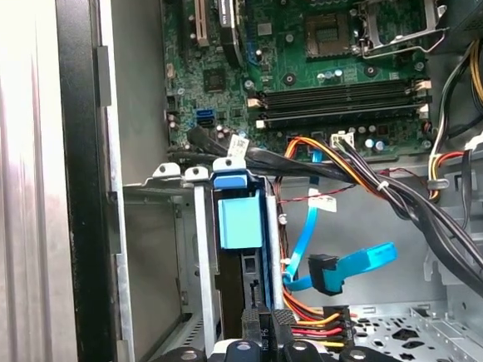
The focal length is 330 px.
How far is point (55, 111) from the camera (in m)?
0.358
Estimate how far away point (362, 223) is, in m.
0.323
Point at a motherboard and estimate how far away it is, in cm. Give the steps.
Location: (266, 68)
Opposite edges: (166, 77), (427, 77)
Size in the image = 427 - 166 = 261 px
Real size ≈ 24.4 cm
Depth = focal length · real size / size in the image = 330 · 24.4 / 261 = 30.9 cm
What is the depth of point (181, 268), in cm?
33.4
